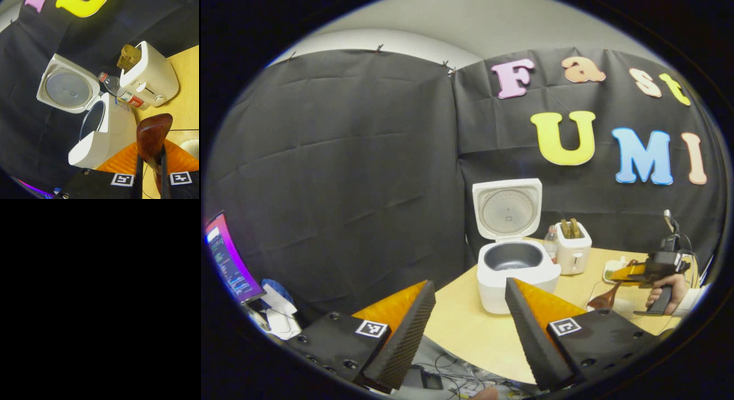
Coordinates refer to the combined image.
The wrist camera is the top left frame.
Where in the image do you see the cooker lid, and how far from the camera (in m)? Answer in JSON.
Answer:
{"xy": [67, 85], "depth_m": 0.463}

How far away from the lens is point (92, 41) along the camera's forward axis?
624 millimetres

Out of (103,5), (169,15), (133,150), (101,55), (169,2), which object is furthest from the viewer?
(101,55)

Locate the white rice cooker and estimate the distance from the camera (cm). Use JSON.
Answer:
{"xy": [103, 132], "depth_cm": 27.7}

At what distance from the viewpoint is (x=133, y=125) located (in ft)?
1.181

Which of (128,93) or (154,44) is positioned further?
(154,44)

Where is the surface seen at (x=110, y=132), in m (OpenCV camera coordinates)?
(0.023, 0.089, 0.289)

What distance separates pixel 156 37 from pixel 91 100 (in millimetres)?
410

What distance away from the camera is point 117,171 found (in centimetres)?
8.5

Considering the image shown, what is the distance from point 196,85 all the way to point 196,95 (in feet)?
0.130

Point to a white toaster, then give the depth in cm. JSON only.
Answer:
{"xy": [151, 76], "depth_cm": 28.0}

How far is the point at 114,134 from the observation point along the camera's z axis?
29.4 centimetres

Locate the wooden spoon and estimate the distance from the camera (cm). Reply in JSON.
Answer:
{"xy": [153, 135], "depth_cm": 8.4}

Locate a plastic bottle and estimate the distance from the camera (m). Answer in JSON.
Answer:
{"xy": [120, 91], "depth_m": 0.379}

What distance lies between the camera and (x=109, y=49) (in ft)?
2.040

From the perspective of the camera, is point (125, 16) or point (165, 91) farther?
point (125, 16)

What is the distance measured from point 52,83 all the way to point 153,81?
36.5 cm

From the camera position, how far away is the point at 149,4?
0.322m

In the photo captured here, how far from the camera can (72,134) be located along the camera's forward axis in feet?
3.945

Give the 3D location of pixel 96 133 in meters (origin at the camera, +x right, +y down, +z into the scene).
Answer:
(-0.011, 0.083, 0.265)

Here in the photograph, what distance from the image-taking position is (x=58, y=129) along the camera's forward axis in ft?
3.779

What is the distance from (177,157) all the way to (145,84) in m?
0.240
